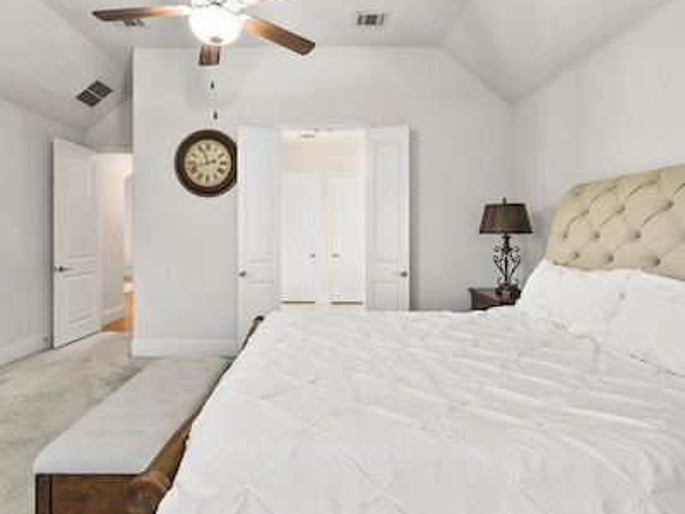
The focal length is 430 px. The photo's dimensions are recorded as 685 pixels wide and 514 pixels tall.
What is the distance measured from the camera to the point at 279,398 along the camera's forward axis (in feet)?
4.65

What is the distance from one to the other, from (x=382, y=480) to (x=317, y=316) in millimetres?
1566

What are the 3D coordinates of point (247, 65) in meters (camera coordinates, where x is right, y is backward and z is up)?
(-0.97, -4.13, 1.94)

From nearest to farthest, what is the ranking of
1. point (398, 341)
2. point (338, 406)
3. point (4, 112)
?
1. point (338, 406)
2. point (398, 341)
3. point (4, 112)

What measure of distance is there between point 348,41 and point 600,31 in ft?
7.07

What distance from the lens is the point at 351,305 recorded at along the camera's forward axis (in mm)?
7412

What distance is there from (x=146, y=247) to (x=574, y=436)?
13.3 ft

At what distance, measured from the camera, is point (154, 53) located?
4.10 m

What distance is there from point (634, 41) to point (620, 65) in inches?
6.3

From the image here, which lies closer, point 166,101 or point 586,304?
point 586,304

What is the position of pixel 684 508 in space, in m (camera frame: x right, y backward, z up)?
(0.79, -1.11, -0.57)

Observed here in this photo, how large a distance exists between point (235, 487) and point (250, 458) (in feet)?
0.23

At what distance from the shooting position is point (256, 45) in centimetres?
409

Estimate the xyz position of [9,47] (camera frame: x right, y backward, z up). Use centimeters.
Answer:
(-280, -329, 176)

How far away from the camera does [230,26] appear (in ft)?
6.89

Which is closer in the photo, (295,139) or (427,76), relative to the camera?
(427,76)

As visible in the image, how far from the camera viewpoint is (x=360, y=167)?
7.47m

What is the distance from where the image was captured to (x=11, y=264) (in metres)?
4.03

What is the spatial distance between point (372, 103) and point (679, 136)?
260cm

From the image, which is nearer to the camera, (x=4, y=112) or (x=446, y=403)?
(x=446, y=403)

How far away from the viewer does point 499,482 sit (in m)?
1.10

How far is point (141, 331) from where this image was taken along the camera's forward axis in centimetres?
428

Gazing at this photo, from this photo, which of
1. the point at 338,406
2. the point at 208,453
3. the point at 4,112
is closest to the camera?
the point at 208,453
